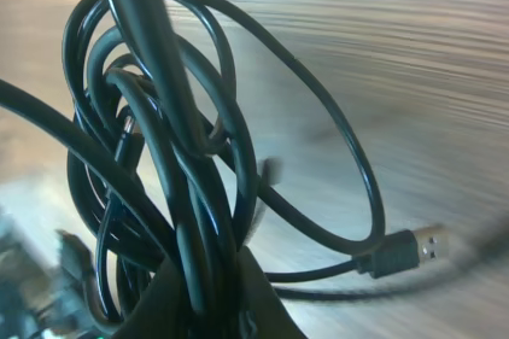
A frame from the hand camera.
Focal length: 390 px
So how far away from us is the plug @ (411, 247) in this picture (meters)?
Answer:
roughly 0.184 meters
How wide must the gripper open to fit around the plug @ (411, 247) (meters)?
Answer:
roughly 0.018 meters
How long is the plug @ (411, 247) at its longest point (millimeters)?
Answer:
roughly 43 millimeters
